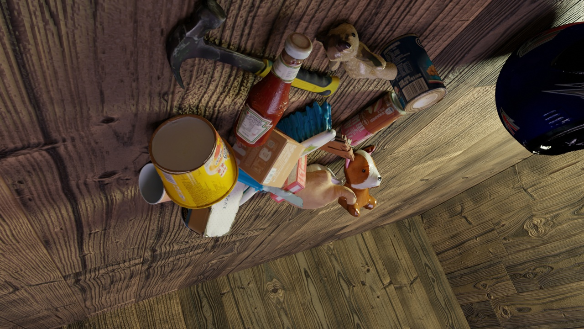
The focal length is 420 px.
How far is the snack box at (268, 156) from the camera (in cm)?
77.5
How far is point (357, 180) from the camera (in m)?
1.123
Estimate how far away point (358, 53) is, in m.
0.599
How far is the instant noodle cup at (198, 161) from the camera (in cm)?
69.2
